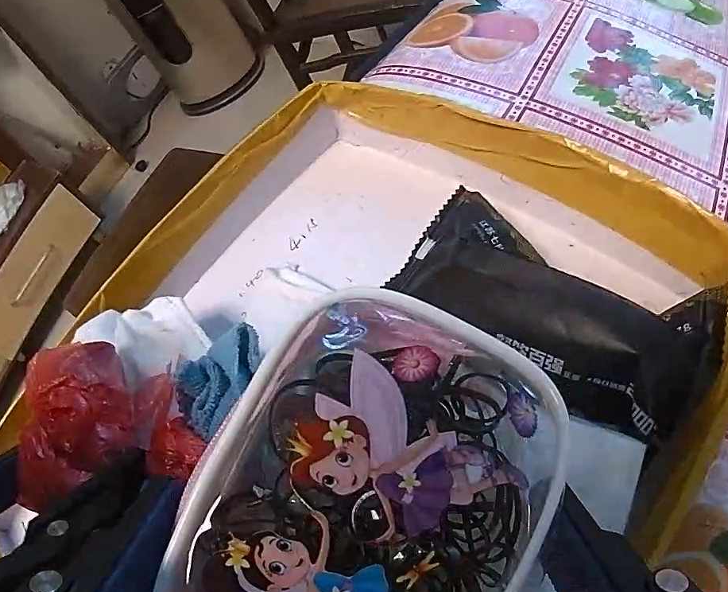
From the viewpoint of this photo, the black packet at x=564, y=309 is 14.3 centimeters away.
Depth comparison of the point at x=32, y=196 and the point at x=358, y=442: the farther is the point at x=32, y=196.
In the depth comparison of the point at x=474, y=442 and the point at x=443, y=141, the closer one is the point at x=474, y=442.
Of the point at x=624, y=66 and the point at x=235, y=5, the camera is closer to the point at x=624, y=66.
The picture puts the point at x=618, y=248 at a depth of 18.3 centimeters.
